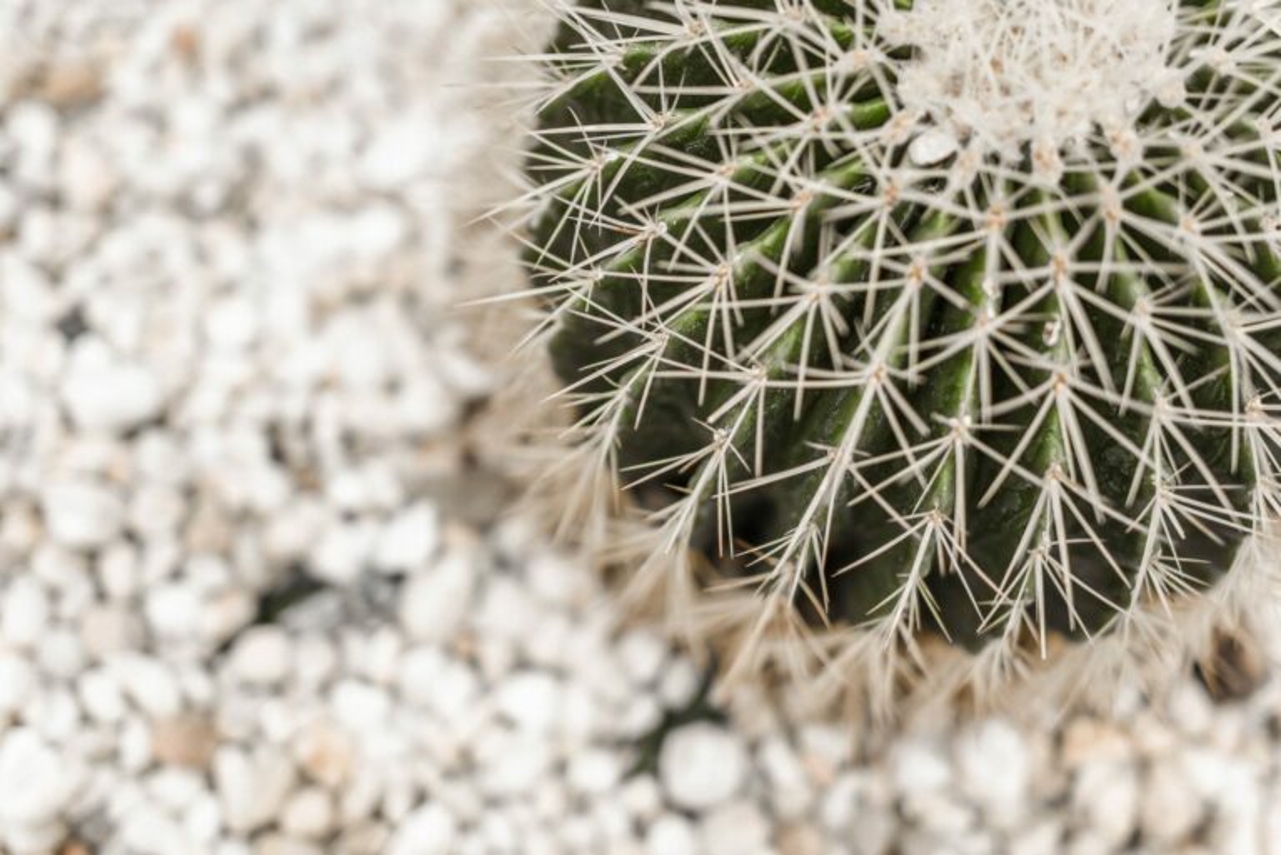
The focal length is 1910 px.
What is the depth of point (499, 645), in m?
0.32
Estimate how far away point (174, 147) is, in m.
0.35
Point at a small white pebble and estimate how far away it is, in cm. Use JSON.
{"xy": [701, 765], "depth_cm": 31.5}
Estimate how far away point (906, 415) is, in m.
0.26
